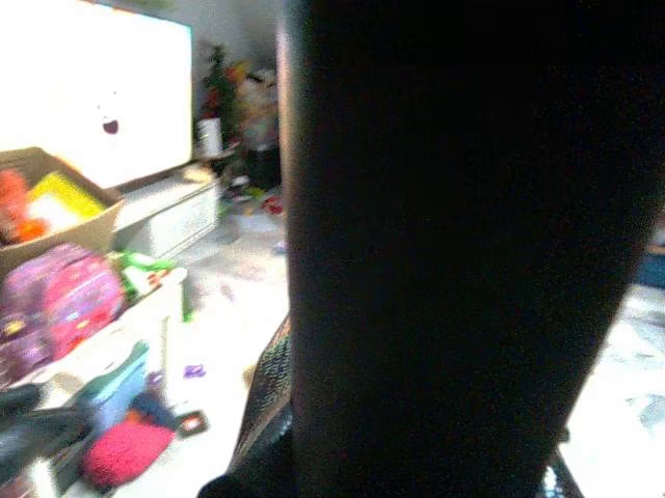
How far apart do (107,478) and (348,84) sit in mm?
1101

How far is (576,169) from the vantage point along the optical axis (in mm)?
58

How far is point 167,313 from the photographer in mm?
1028

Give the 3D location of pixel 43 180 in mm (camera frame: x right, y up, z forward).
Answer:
(-682, 149, 999)

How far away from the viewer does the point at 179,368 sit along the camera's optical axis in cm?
113.7

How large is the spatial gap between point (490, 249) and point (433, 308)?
1.2 cm

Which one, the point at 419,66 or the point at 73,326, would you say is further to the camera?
the point at 73,326

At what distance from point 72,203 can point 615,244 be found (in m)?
1.13

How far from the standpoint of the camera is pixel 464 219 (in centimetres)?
6.0

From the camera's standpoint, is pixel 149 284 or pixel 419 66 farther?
pixel 149 284

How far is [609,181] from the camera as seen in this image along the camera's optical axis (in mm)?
58

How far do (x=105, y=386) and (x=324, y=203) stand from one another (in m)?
1.10

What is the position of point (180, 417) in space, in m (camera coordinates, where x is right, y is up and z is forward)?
(-0.400, -0.464, 1.117)

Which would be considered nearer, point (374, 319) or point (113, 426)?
point (374, 319)

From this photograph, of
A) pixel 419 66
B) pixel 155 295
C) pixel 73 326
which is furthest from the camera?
pixel 155 295

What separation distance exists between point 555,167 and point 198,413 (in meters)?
1.24

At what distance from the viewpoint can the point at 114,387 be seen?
1.00 metres

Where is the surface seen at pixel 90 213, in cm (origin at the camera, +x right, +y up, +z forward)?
(-55.8, 6.9, 97.8)

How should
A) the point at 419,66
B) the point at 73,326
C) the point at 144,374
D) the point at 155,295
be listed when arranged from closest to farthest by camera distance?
the point at 419,66, the point at 73,326, the point at 155,295, the point at 144,374

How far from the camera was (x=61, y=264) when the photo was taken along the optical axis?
79.8 cm

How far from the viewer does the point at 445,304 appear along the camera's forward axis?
0.204 ft

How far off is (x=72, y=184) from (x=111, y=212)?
0.13 metres

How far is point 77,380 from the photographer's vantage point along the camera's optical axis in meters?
0.79
